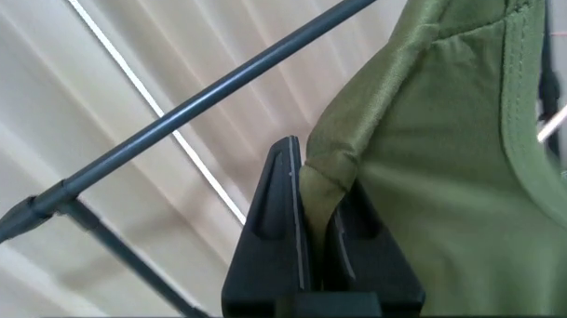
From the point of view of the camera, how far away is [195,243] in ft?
2.254

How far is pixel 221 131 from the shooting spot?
1.984ft

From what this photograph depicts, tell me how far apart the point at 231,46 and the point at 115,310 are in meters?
0.615

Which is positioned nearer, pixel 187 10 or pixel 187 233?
pixel 187 10

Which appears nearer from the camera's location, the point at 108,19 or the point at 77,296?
the point at 108,19

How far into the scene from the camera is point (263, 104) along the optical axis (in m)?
0.622

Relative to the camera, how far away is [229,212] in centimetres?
68.6

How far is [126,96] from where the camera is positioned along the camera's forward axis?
0.524 m

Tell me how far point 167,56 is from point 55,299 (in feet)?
1.781

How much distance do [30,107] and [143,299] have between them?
1.513 ft

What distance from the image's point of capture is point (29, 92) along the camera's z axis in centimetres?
47.8

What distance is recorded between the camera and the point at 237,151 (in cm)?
63.5

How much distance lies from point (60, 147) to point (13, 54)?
0.513 feet

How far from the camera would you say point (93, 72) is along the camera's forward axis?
0.494m

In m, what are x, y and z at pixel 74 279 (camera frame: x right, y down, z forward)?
(-0.430, 0.248, 0.614)

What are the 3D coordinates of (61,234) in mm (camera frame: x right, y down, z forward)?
(-425, 146, 572)

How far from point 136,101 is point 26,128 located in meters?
0.177

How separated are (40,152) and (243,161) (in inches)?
14.14

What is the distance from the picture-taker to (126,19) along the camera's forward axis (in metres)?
0.487

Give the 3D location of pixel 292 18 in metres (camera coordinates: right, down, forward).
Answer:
(0.017, -0.269, 0.576)

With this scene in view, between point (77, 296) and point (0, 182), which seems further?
point (77, 296)
